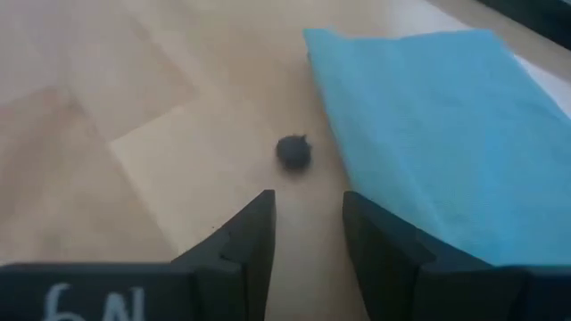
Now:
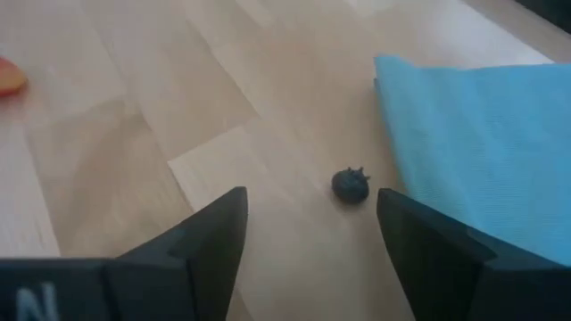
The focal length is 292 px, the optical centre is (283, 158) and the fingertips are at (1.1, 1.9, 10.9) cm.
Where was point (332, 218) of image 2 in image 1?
[279, 187]
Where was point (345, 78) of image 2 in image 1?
[281, 53]
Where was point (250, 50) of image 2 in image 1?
[189, 34]
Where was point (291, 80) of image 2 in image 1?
[230, 59]
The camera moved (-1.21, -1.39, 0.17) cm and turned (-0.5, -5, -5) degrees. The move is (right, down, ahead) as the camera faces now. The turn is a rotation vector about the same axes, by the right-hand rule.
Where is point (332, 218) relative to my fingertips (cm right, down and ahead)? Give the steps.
Same point in image 1: (279, 187)
Lens distortion: small
With the camera's turn undone = (279, 187) rotated by (0.5, 5, 5) degrees = (302, 185)
Disparity in y = 185 − 218 = -33 px
Pixels from centre = 185 − 158 = 27 px
Depth = (focal length × move down − pixels from centre × move ahead) ÷ disparity = (292 × (-1.39) − 27 × 0.17) ÷ (-33) = (-405.88 − 4.59) ÷ (-33) = -410.47 ÷ (-33) = 12.4 cm
Right of the camera = (x − centre x) × depth ÷ focal length = (332 − 283) × 12.4 ÷ 292 = 2.1 cm
Down from the camera = (y − centre y) × depth ÷ focal length = (218 − 158) × 12.4 ÷ 292 = 2.5 cm
Offset = (right, down, depth) − fingertips = (2.1, 2.5, 12.4) − (1.1, 1.9, 10.9) = (1.0, 0.6, 1.5) cm
If I closed now, would that point be between the fingertips? maybe
